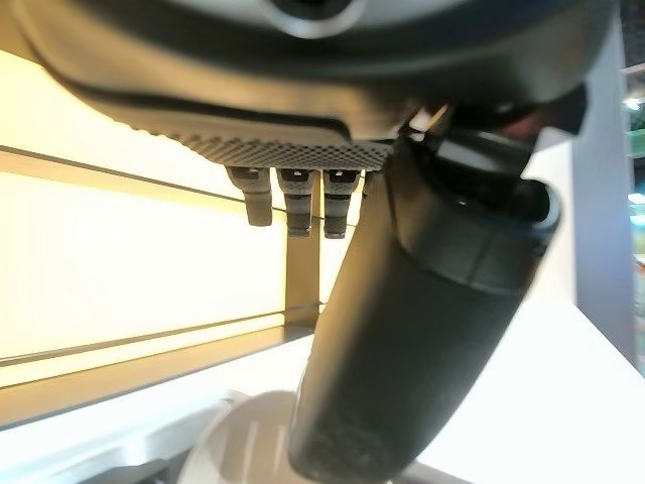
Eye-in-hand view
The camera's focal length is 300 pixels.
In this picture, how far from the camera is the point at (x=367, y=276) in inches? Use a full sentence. Measured from the camera, the point at (x=367, y=276) is 2.5 inches away.
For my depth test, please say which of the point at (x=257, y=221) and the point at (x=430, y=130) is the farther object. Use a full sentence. Out of the point at (x=257, y=221) and the point at (x=430, y=130), the one further from the camera is the point at (x=257, y=221).
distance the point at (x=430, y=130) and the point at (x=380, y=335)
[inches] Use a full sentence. A straight line from the point at (x=430, y=130) to the point at (x=380, y=335) would be 1.7 inches long.
